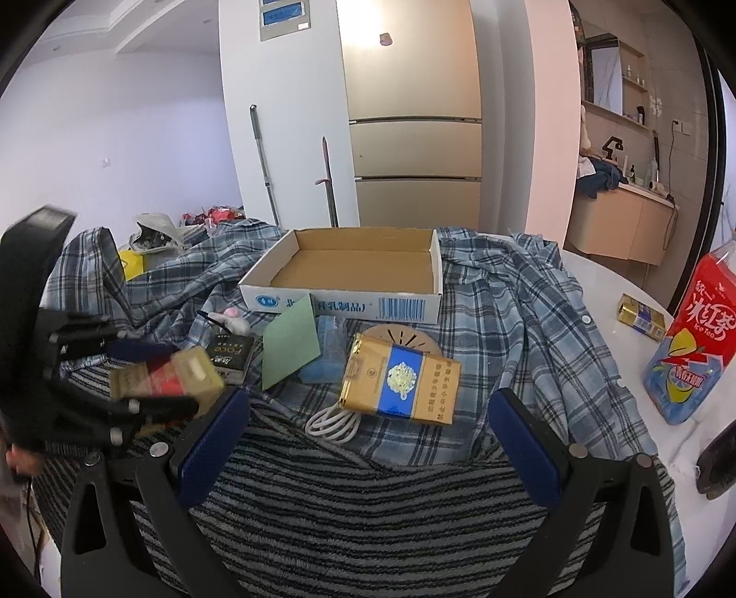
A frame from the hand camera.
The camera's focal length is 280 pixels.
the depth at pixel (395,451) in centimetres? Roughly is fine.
Estimated at 19 cm.

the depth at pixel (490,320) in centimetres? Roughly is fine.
Estimated at 30 cm.

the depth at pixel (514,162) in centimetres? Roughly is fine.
Estimated at 117 cm.

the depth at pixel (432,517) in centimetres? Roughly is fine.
Estimated at 12 cm.

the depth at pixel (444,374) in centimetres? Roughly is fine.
Estimated at 21 cm.

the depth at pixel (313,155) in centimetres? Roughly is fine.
Estimated at 152 cm.

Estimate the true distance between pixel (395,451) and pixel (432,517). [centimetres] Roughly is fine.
Close to 7 cm.

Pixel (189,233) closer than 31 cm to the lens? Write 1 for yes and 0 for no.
0

